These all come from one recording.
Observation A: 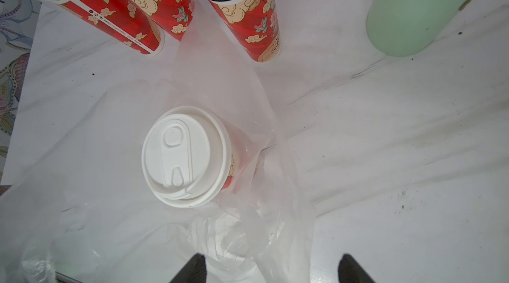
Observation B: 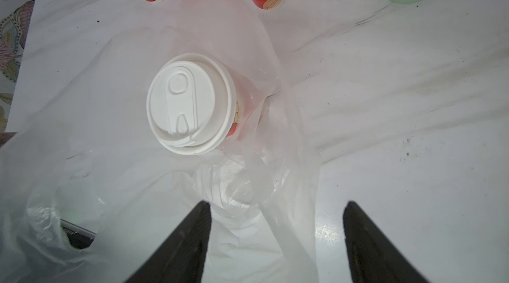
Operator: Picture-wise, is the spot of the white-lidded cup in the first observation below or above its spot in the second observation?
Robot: below
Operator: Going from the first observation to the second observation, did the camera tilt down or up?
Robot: down
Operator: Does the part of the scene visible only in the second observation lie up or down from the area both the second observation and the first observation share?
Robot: down
